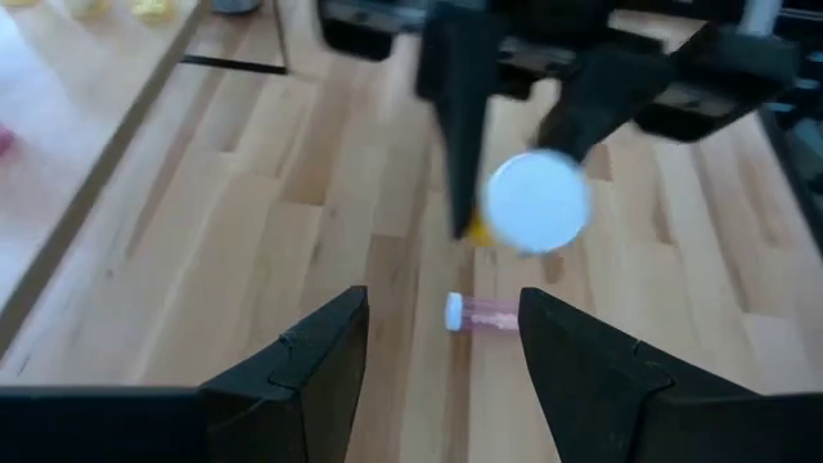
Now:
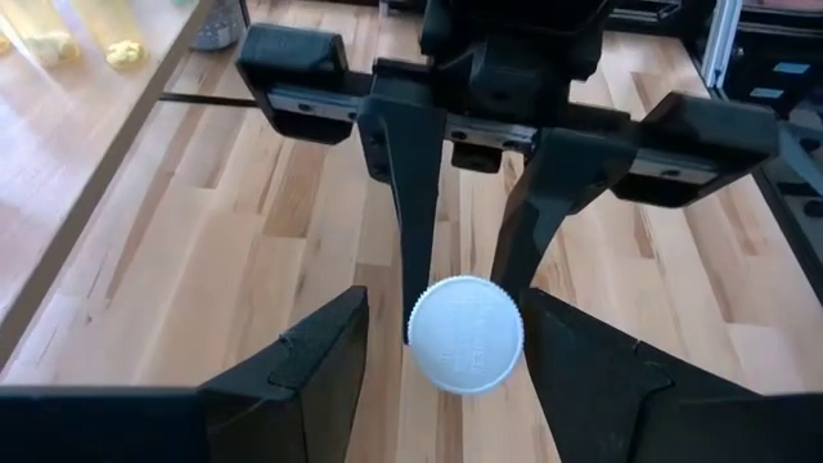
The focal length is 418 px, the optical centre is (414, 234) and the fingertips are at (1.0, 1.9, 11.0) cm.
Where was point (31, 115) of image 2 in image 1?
[61, 63]
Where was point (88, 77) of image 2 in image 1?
[116, 28]
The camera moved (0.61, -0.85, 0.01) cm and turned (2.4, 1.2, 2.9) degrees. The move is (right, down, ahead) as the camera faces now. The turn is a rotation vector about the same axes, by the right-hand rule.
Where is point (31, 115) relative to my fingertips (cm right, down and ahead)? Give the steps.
Match in image 1: (61, 63)
Lens distortion: small
With the camera's turn undone = (61, 63) rotated by (-2.4, -1.2, -2.9) degrees = (43, 98)
Parallax in y = 98 - 115 = -17 px
Pixels from centre = 98 - 234 = -136 px
Depth = (focal length · move down - pixels from centre · move ahead) / parallax = (418 · (-0.85) - (-136) · 0.01) / (-17) = (-355.3 - (-1.36)) / (-17) = -353.94 / (-17) = 20.8 cm
Right of the camera ≈ -19.3 cm
Down from the camera ≈ -6.0 cm
From the fingertips = (right, down, depth) - fingertips = (-19.3, -6.0, 20.8) - (1.0, 1.9, 11.0) = (-20.3, -7.9, 9.8) cm
Between the fingers? no
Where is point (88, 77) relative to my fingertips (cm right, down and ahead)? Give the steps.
Match in image 1: (116, 28)
Lens distortion: small, but there's too little parallax to triangulate reliably
Depth by eye ≈ 23.0 cm
Right of the camera ≈ -18.2 cm
Down from the camera ≈ -8.8 cm
From the fingertips = (right, down, depth) - fingertips = (-18.2, -8.8, 23.0) - (1.0, 1.9, 11.0) = (-19.2, -10.7, 12.0) cm
Between the fingers? no
